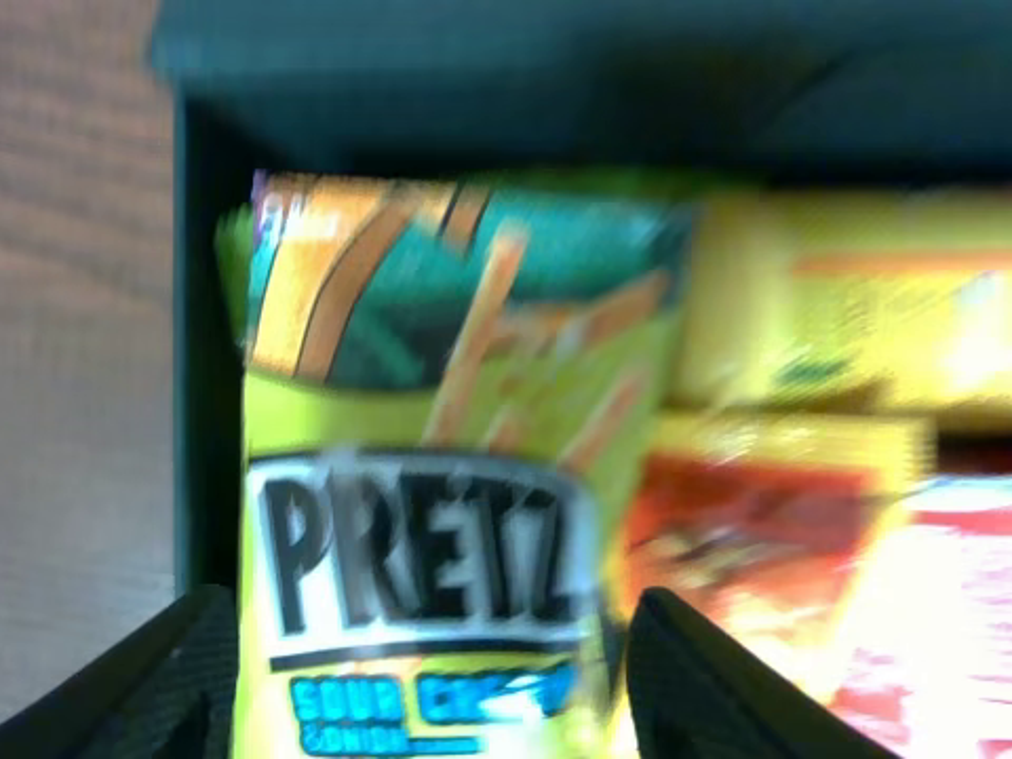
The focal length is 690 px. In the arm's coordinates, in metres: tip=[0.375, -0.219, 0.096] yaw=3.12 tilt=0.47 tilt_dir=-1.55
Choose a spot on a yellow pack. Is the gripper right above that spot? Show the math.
Yellow pack: at (460, 306)
Going straight down, the gripper lands at: (425, 573)
Error right in the image ~ 0.006 m
Error up in the image ~ 0.048 m
Image right, in the arm's axes = (cos(yaw), sin(yaw)) = (cos(3.12), sin(3.12)) = (-1.000, 0.022)
Image up, in the arm's axes = (-sin(yaw), cos(yaw)) = (-0.022, -1.000)
Move = error right * image right + error up * image up = 0.006 * (-1.000, 0.022) + 0.048 * (-0.022, -1.000) = (-0.007, -0.048) m
New position = tip + move = (0.375, -0.219) + (-0.007, -0.048) = (0.368, -0.267) m
Length of the move = sqrt((-0.007)**2 + (-0.048)**2) = 0.049 m
Lined up (within 0.02 m)? 0.049 >= 0.02, so no
